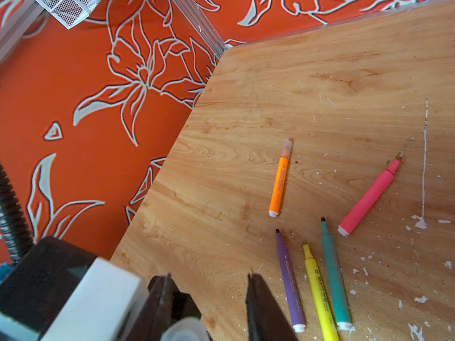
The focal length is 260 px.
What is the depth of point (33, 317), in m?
0.084
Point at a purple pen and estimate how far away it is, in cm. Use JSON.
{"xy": [287, 270], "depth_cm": 36.0}
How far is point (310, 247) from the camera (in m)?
0.365
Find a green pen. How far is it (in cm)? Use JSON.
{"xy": [328, 244], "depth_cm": 34.2}
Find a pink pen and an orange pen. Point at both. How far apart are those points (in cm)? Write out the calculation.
Pink pen: at (362, 207), depth ≈ 34.0 cm
Orange pen: at (274, 209), depth ≈ 41.9 cm
Gap across the image ≈ 9.8 cm
Depth gap = 41.9 - 34.0 = 7.9 cm
Distance = √(gap across the image² + depth gap²) = √(9.8² + 7.9²) = 12.6 cm
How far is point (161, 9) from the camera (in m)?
0.735
